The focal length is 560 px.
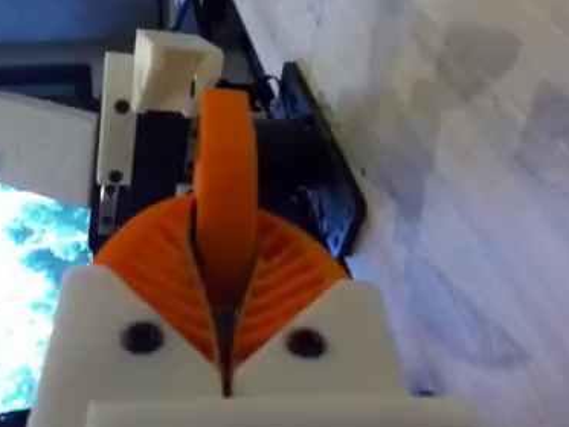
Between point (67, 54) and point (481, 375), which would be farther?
point (67, 54)

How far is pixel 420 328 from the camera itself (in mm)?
386

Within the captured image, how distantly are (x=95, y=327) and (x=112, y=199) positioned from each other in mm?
205

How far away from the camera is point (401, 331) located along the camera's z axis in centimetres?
40.9

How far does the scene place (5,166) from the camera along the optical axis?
12.83 inches

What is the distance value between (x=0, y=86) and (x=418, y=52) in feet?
8.735

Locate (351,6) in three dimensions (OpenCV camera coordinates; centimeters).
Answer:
(5.1, -16.0, 43.5)

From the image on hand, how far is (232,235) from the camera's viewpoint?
14.7 centimetres

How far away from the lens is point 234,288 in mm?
147

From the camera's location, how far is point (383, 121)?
1.332 ft

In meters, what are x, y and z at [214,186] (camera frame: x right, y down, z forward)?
(-0.019, -0.007, 0.148)

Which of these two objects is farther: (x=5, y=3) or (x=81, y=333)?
(x=5, y=3)

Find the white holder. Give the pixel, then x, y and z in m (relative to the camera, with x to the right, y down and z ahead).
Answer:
[176,69], at (-0.053, -0.070, 0.266)

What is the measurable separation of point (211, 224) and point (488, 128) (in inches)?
8.05

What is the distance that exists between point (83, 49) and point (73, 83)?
0.171 m

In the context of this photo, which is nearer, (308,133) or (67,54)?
(308,133)

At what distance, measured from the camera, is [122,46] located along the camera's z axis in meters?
2.620

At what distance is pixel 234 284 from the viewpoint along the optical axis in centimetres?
14.7
